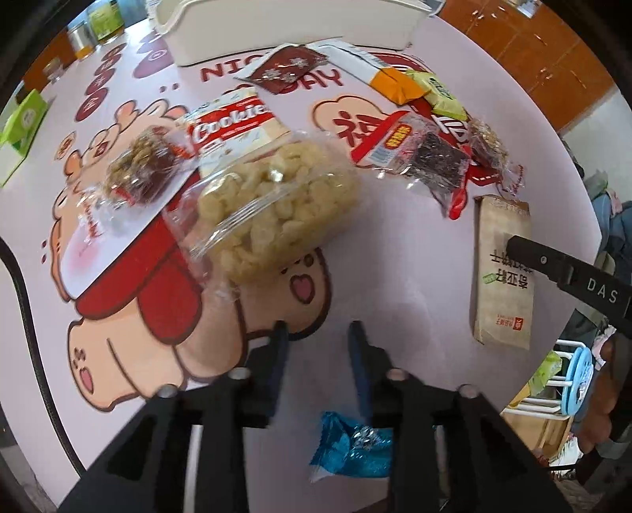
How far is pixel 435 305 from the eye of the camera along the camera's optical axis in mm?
142

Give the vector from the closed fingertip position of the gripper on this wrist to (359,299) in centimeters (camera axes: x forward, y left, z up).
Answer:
(0.6, -2.6, 1.6)

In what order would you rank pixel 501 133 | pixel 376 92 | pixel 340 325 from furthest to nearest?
pixel 501 133
pixel 376 92
pixel 340 325

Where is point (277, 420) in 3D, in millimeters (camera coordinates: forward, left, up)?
(116, 20, -85)

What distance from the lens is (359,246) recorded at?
0.143 metres

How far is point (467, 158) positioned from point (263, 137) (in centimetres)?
14.9

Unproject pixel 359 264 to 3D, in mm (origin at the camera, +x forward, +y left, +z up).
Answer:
(140, -26, 1)

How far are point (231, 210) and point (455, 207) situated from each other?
0.492 ft

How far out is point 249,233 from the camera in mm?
109

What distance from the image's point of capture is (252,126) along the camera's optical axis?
136mm

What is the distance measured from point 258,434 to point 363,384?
0.079 metres

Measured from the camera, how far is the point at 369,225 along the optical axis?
0.146 meters

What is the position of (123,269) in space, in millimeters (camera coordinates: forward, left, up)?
(119, 120, -1)

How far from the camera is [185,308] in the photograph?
4.78 inches

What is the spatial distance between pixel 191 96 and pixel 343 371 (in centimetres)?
24.2

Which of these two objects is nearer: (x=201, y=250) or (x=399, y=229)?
(x=201, y=250)

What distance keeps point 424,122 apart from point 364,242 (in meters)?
0.133

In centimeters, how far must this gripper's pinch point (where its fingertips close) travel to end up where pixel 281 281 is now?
3.2

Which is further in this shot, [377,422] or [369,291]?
[369,291]

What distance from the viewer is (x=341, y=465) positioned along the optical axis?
0.338 feet

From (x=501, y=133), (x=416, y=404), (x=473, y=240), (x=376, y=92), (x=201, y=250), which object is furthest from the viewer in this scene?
(x=501, y=133)

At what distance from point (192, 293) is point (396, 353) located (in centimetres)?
12.3

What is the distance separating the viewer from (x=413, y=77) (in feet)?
0.598

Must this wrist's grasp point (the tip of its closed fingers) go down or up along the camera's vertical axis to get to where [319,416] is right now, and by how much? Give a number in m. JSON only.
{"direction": "down", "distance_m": 0.049}

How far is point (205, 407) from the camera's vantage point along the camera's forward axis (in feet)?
0.199

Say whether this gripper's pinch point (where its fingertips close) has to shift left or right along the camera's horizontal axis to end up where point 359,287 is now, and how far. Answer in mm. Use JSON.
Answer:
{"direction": "right", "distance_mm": 26}
